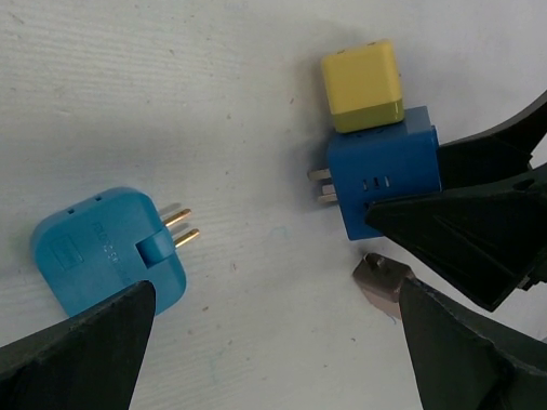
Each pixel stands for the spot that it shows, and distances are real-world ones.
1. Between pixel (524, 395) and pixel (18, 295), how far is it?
Estimated: 201mm.
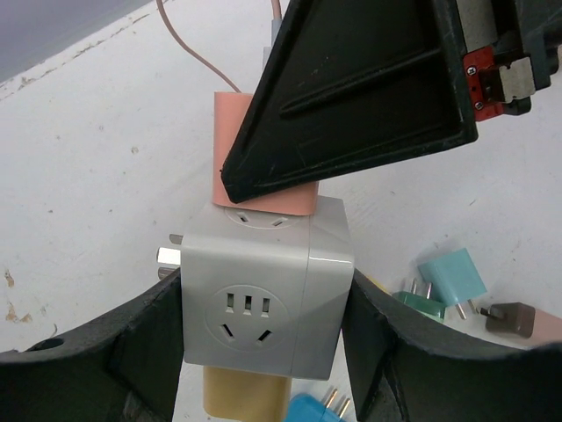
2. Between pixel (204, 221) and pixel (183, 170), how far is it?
Estimated: 237mm.
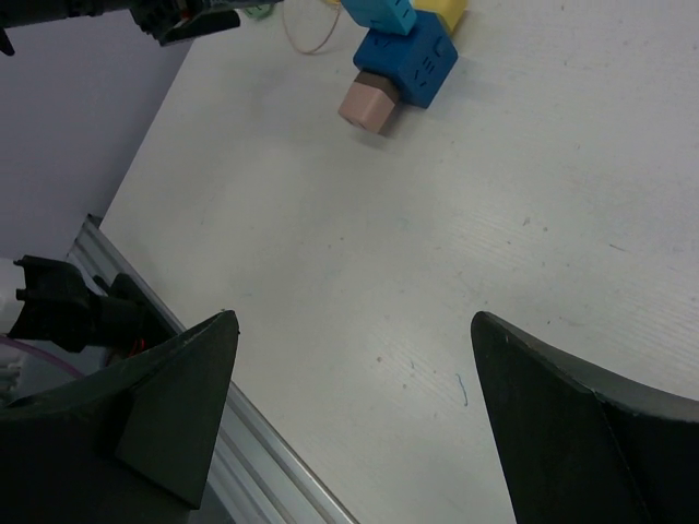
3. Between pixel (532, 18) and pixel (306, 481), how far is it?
Estimated: 442mm.
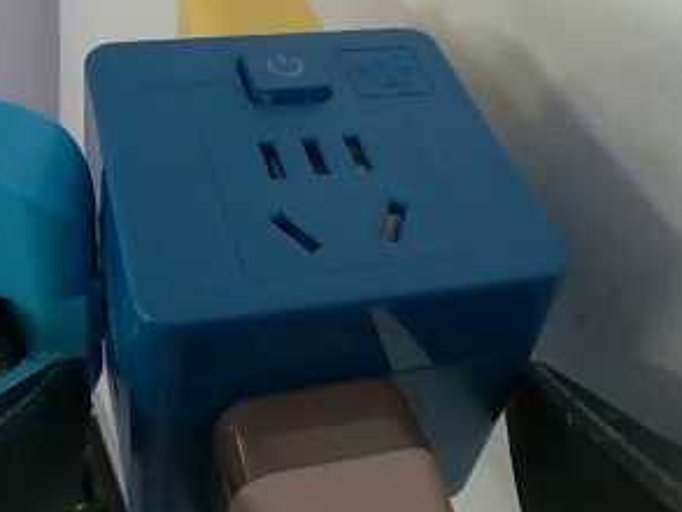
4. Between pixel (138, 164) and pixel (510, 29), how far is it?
Estimated: 83mm.
